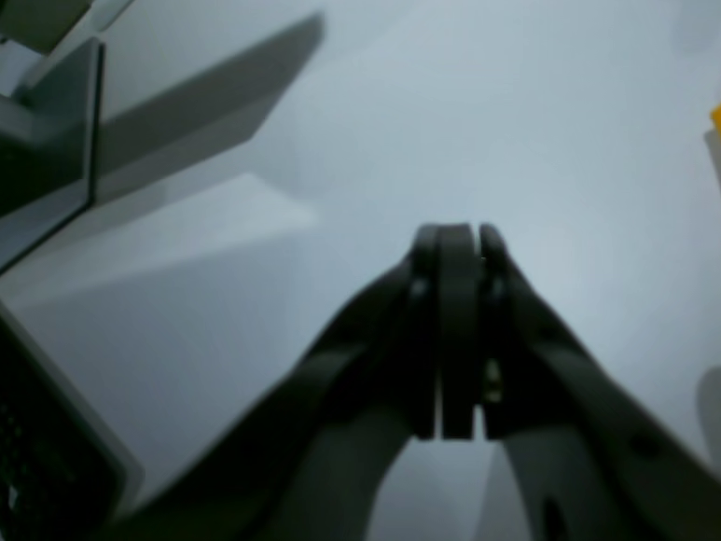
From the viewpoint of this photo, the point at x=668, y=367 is 19.6 cm away.
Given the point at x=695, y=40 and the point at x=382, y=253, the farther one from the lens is the point at x=382, y=253.
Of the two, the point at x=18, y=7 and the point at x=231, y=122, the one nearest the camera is the point at x=231, y=122.
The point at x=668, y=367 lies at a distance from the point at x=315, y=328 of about 21.3 cm.
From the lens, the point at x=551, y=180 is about 25.2 cm away.
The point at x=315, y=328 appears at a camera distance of 33.9 cm.
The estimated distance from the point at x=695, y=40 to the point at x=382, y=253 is 20.1 cm.
